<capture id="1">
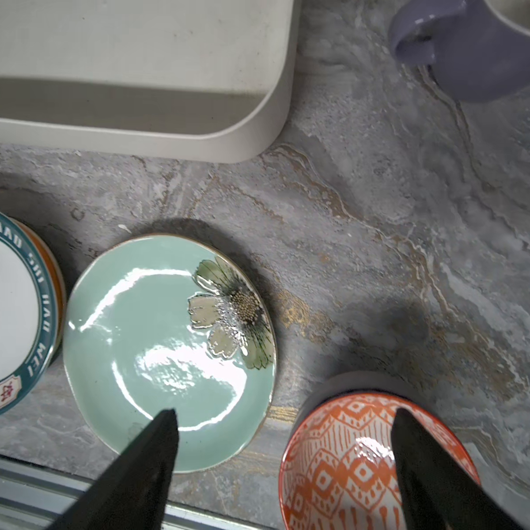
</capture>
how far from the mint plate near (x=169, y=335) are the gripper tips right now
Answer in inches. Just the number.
8.3
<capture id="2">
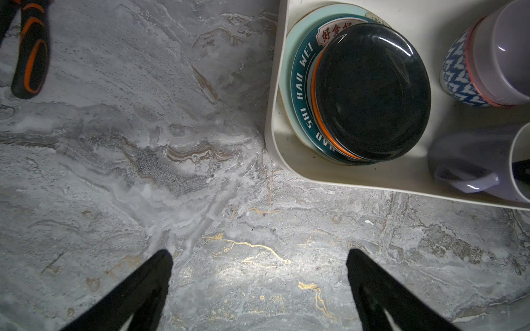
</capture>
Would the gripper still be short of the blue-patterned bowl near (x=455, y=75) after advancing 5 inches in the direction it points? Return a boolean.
true
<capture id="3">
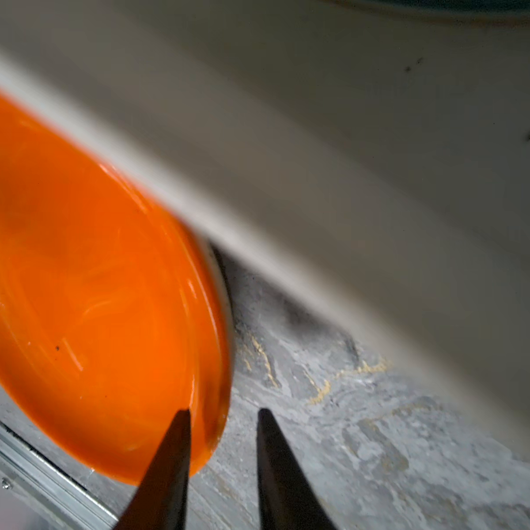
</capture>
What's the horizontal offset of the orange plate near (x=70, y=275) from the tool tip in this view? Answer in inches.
2.6 left
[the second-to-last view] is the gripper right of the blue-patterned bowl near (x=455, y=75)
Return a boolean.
false
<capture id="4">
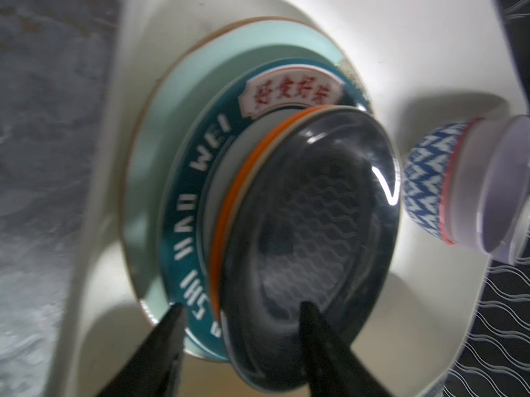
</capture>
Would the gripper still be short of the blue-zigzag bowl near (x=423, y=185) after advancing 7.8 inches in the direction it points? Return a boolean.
false
